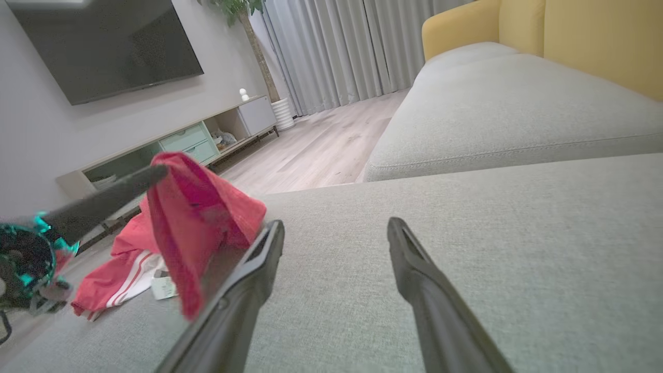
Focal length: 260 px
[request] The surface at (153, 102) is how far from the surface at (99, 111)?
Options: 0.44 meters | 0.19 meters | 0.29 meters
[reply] 0.44 meters
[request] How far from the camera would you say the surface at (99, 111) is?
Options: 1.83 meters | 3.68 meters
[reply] 1.83 meters
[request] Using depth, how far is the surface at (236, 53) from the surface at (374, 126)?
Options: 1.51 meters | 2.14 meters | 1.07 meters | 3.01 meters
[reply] 2.14 meters
